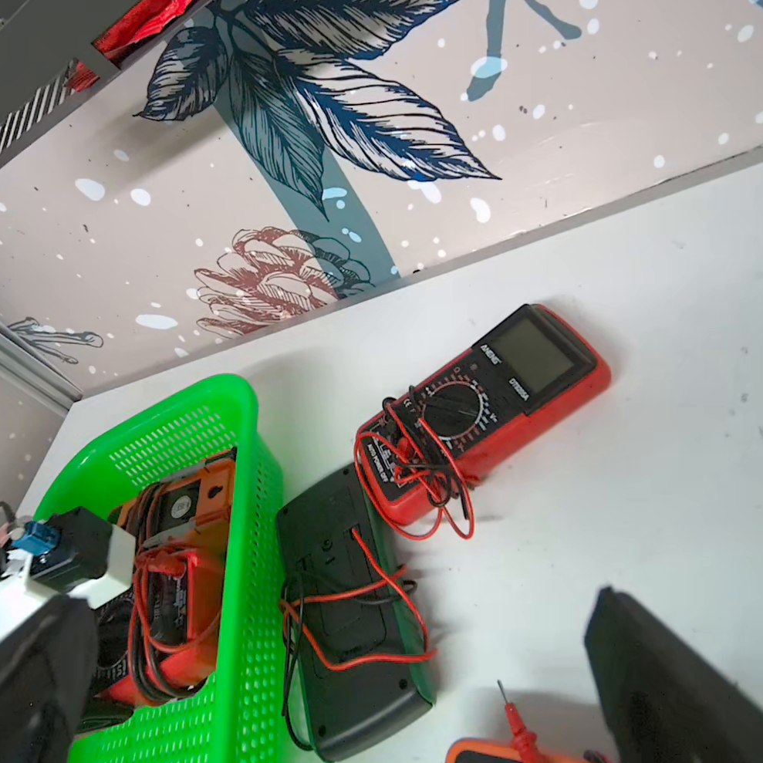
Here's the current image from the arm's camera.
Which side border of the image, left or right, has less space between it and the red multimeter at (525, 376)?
right
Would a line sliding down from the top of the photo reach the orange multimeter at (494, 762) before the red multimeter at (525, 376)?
no
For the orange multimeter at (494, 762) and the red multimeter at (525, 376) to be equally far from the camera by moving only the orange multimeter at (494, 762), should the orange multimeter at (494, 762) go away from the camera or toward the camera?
away from the camera
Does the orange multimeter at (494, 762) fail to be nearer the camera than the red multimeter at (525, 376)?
no
